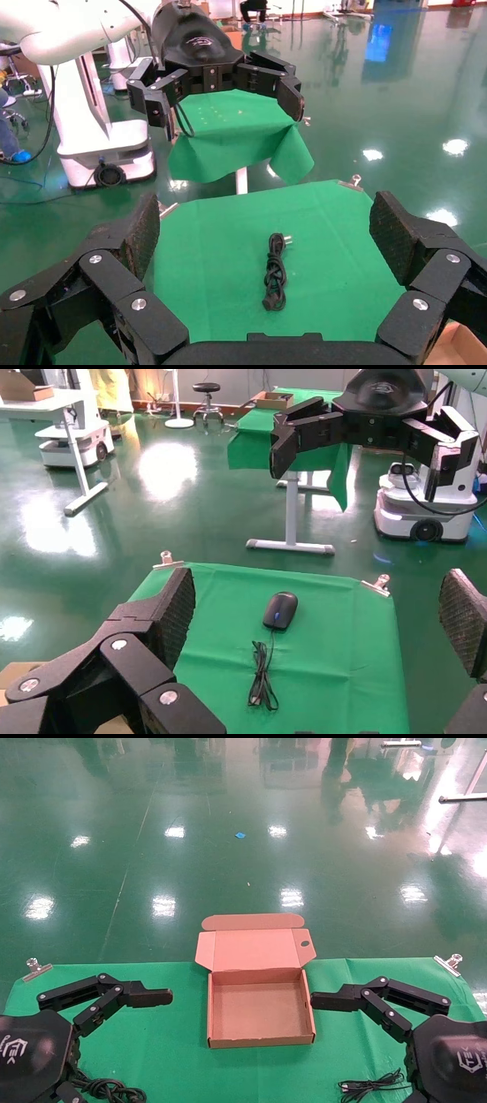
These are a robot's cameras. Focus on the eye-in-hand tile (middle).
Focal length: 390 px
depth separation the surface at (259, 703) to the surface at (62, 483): 2.81 meters
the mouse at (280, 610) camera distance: 0.79 meters
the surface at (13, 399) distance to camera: 2.62 meters
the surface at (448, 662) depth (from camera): 1.56 meters
